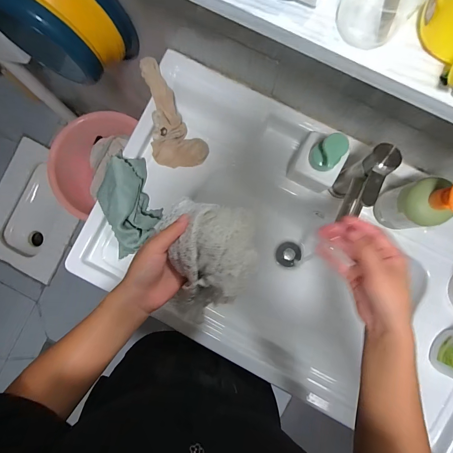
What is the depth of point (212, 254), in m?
0.336
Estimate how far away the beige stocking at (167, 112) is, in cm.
58.6
